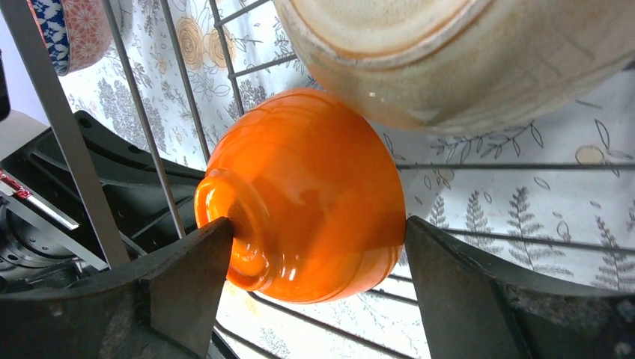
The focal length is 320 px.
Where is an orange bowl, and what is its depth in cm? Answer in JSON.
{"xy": [308, 187], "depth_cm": 12.4}
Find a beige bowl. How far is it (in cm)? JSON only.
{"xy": [448, 60], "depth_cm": 6.6}
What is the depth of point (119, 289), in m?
0.068
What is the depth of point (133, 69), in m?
0.326
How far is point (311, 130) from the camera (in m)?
0.129
